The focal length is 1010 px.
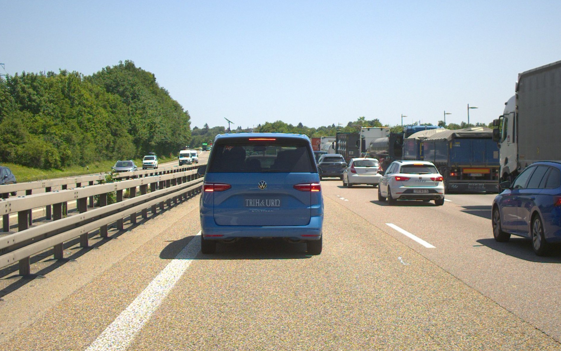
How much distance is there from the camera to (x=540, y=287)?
12.0m

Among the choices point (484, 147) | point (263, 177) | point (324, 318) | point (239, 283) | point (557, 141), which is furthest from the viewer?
point (484, 147)

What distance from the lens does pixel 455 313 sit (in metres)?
10.1

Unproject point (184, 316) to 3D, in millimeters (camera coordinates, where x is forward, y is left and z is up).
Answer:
(9830, 932, -1360)

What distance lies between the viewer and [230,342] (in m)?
8.46

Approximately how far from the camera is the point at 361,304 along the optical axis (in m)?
10.6

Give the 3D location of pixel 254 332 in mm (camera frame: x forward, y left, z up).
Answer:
(8901, 225, -1370)

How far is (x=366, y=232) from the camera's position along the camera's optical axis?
68.1ft

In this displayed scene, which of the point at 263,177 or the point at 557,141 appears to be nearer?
the point at 263,177

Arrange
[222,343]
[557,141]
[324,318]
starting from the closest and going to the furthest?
1. [222,343]
2. [324,318]
3. [557,141]

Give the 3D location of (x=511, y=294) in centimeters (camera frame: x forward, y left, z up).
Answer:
(1143, -260, -133)

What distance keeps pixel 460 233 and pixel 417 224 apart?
313cm

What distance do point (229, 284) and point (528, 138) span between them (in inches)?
750

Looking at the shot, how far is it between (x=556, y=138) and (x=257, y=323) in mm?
18627

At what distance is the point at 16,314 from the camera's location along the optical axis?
33.0ft

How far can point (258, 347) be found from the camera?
8288mm

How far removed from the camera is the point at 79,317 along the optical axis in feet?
31.7

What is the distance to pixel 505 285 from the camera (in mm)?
12286

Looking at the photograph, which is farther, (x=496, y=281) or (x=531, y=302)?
(x=496, y=281)

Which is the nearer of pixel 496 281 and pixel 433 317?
pixel 433 317

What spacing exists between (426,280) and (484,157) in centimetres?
3063

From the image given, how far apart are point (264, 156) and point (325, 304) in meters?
4.35

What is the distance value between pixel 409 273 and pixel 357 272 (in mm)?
702
